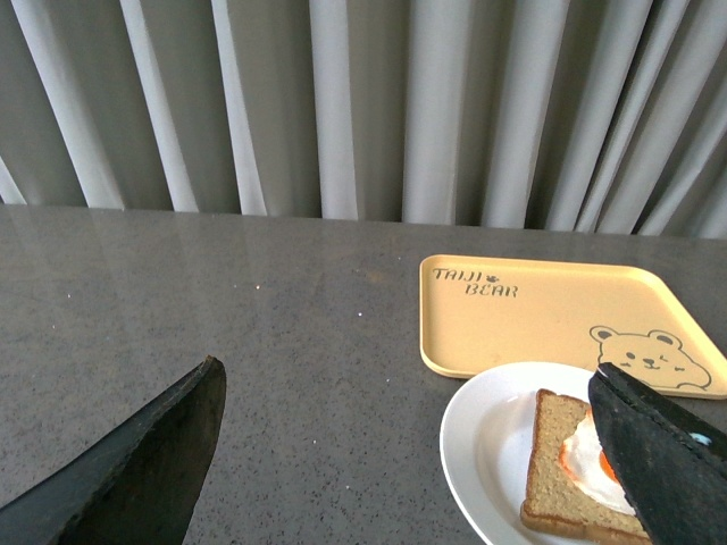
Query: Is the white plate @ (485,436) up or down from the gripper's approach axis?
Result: down
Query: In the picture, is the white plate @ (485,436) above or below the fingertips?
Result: below
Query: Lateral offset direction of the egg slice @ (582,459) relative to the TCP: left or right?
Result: right
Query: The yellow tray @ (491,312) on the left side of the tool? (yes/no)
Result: no
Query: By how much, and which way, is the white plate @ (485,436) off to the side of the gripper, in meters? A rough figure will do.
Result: right 0.09 m
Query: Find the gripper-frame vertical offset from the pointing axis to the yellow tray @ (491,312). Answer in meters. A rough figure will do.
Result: down 0.23 m
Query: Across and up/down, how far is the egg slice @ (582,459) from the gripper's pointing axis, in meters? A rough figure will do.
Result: right 0.15 m and down 0.20 m
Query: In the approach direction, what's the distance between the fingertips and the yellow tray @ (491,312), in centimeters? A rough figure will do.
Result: 36 cm
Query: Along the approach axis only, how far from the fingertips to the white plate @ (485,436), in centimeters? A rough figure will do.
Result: 17 cm
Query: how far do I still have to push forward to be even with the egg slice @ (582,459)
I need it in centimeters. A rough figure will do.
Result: 13 cm
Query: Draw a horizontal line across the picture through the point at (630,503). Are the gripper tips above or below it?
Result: above
